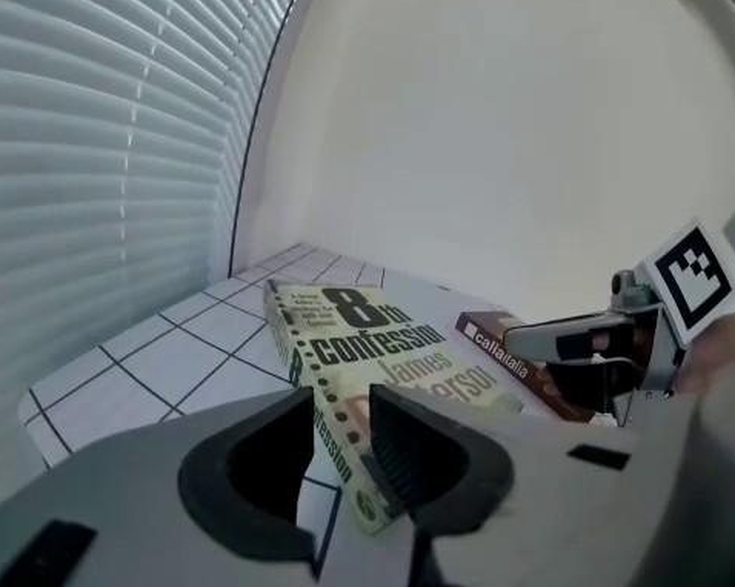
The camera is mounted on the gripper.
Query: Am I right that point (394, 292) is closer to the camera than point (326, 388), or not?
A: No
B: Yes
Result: A
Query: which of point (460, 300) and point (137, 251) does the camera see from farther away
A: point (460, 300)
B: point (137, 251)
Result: A
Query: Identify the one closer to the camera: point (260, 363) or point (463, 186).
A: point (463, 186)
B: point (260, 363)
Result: B
